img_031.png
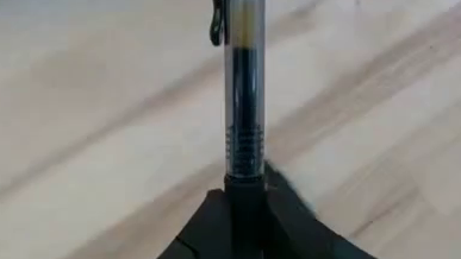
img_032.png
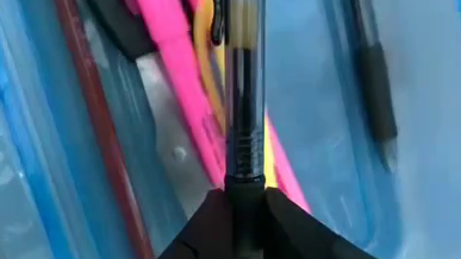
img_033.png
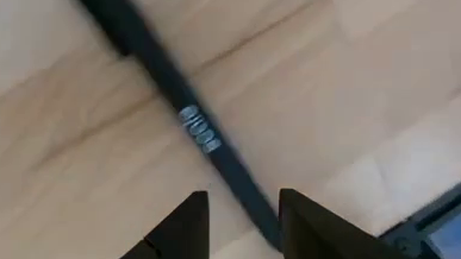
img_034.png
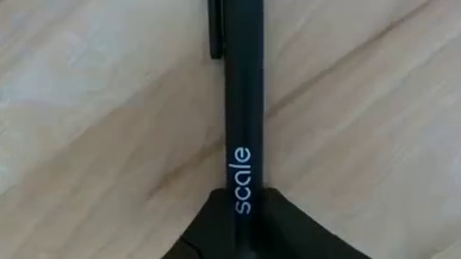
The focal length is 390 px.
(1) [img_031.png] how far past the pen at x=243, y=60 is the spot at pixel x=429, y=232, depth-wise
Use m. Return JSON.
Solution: {"estimate_m": 0.126}
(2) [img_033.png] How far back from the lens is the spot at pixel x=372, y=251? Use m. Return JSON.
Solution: {"estimate_m": 0.071}
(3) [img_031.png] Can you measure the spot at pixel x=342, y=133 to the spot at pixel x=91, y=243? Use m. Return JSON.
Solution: {"estimate_m": 0.144}
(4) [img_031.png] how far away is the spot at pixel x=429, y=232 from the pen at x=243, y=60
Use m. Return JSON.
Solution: {"estimate_m": 0.178}
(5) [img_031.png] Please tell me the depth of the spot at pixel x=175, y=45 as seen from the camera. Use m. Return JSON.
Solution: {"estimate_m": 0.209}
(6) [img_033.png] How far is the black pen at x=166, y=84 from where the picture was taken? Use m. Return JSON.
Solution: {"estimate_m": 0.124}
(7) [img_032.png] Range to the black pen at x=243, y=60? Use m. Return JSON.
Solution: {"estimate_m": 0.089}
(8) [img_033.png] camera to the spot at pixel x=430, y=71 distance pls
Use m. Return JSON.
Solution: {"estimate_m": 0.166}
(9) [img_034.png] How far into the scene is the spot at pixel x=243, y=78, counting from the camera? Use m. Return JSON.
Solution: {"estimate_m": 0.085}
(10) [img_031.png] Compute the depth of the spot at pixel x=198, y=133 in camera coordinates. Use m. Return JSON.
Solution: {"estimate_m": 0.203}
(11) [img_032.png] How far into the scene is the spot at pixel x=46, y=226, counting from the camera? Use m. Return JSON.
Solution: {"estimate_m": 0.118}
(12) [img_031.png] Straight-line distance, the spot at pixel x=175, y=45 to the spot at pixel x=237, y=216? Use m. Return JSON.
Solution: {"estimate_m": 0.138}
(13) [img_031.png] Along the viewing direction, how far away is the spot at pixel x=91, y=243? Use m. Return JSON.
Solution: {"estimate_m": 0.187}
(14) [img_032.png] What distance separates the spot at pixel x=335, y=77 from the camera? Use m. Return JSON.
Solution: {"estimate_m": 0.158}
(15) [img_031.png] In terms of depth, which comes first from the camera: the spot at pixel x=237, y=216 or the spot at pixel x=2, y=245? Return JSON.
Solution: {"estimate": "spot at pixel x=237, y=216"}
